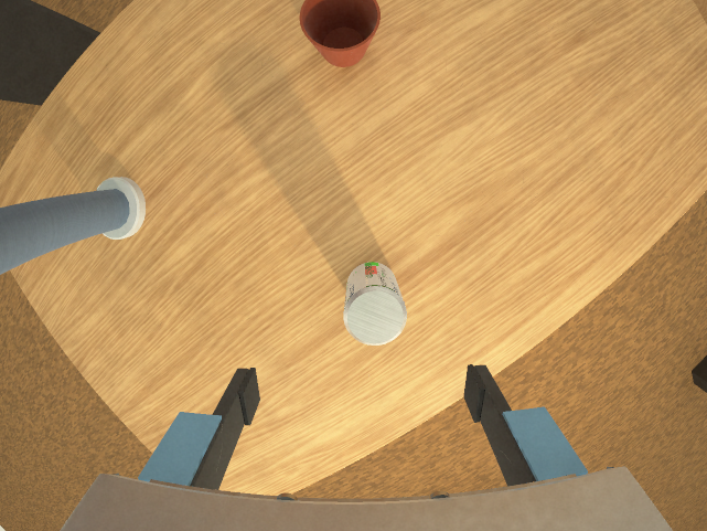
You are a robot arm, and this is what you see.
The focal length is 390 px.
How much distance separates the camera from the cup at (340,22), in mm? 420 millimeters.
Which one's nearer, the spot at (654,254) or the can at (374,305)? The can at (374,305).
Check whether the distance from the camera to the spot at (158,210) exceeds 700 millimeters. No.
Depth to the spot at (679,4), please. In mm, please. 393 millimeters.
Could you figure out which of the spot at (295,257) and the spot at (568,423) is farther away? The spot at (568,423).
